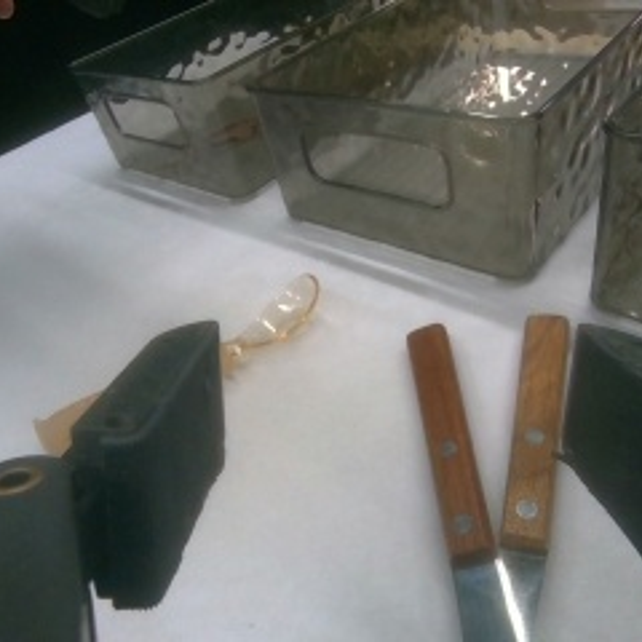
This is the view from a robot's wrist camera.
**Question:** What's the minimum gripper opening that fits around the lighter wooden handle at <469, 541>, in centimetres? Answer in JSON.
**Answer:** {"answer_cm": 1.4}

